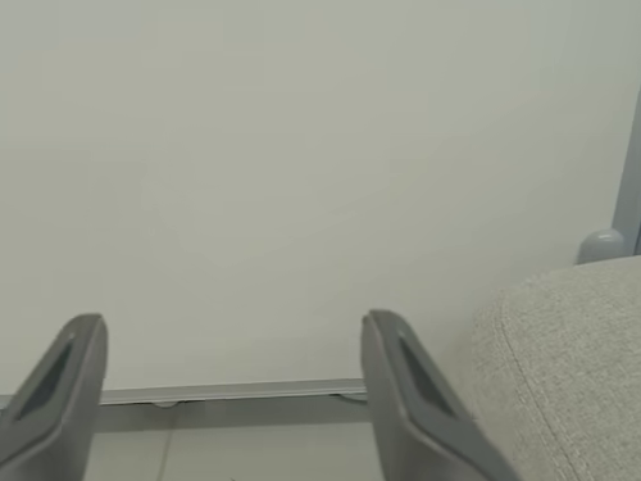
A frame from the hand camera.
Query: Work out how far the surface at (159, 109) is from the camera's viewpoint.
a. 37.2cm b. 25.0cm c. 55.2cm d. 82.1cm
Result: c
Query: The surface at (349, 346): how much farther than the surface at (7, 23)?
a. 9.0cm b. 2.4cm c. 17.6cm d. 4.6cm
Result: c
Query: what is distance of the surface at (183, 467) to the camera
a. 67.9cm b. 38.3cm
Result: a
